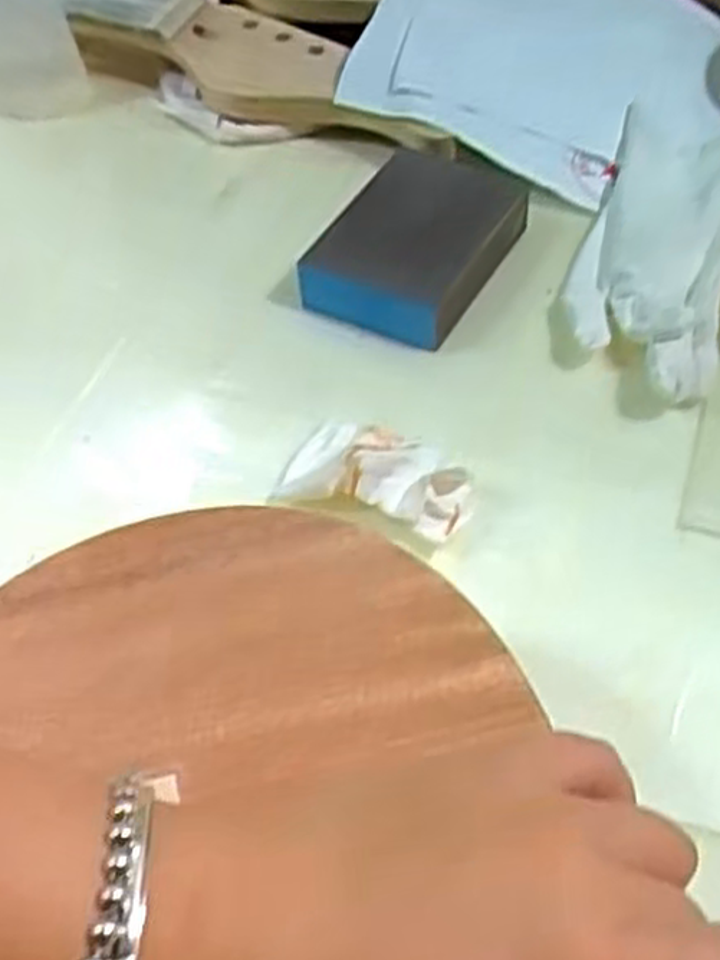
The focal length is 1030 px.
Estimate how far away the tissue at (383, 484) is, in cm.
39.4
